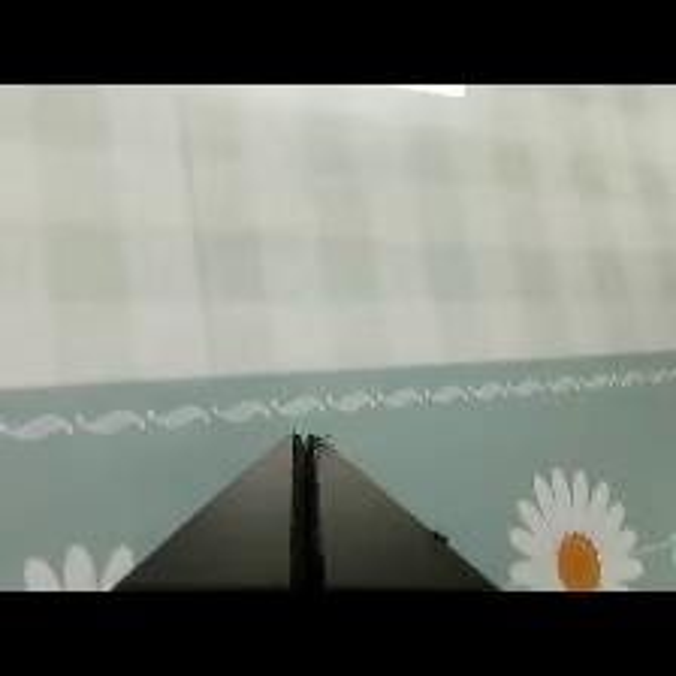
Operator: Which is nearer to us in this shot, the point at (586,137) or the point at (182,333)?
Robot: point at (182,333)
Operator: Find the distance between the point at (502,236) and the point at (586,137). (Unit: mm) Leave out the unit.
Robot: 144
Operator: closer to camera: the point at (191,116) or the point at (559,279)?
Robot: point at (191,116)
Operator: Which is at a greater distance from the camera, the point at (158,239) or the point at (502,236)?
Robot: point at (502,236)
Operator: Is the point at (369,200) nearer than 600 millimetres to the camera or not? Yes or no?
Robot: Yes.
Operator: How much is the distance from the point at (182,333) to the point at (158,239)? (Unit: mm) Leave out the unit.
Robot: 52
